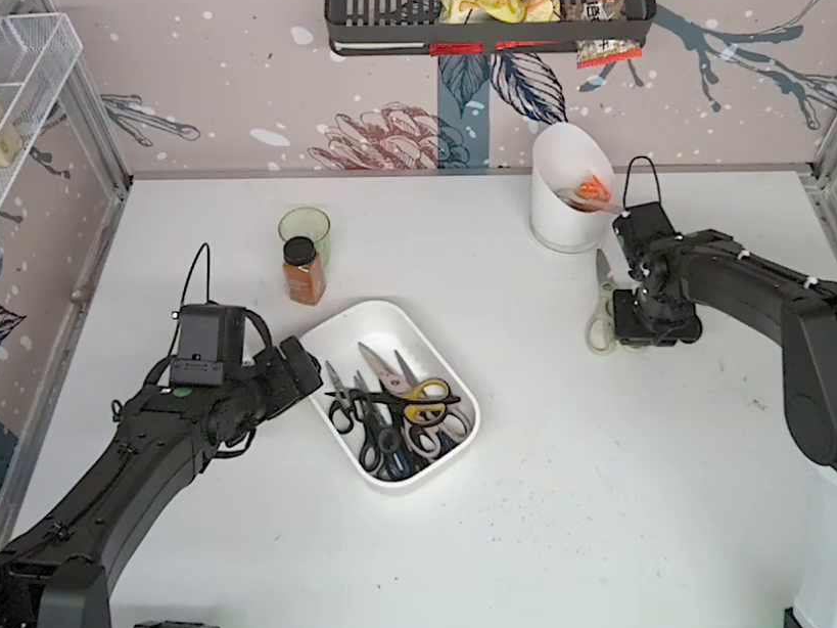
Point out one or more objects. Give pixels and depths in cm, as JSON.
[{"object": "red sweet pepper spice bottle", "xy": [305, 270], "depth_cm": 101.4}, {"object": "green glass cup", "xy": [298, 222], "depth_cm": 109.6}]
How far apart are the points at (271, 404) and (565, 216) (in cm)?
48.1
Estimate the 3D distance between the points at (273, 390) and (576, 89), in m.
0.682
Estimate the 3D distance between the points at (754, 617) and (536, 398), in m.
0.337
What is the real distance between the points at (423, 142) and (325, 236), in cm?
28.5
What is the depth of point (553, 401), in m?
0.970
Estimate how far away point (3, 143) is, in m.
0.785
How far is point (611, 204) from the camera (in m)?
1.065
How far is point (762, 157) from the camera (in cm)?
126.1
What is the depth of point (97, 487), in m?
0.516
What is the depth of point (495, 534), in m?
0.863
